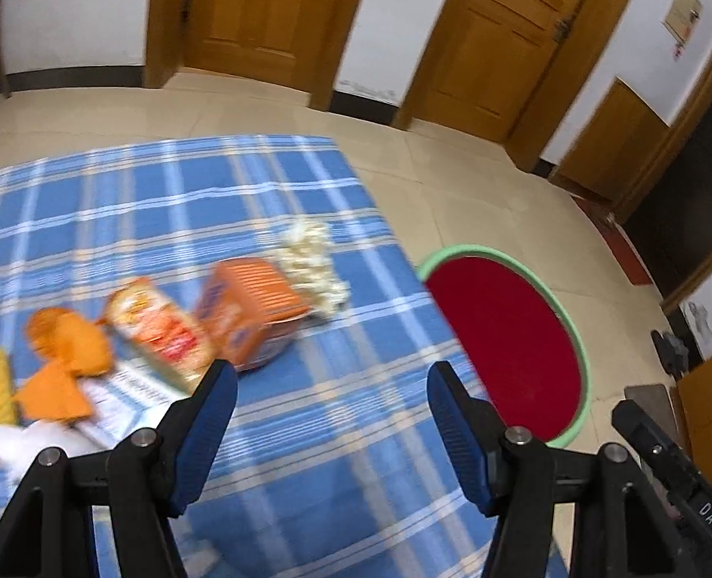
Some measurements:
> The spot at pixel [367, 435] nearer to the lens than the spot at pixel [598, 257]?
yes
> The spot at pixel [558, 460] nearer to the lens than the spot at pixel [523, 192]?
yes
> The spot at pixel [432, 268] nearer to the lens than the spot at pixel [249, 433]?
no
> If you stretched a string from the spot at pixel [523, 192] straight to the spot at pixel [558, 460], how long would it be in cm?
203.9 cm
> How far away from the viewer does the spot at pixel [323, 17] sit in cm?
138.3 cm
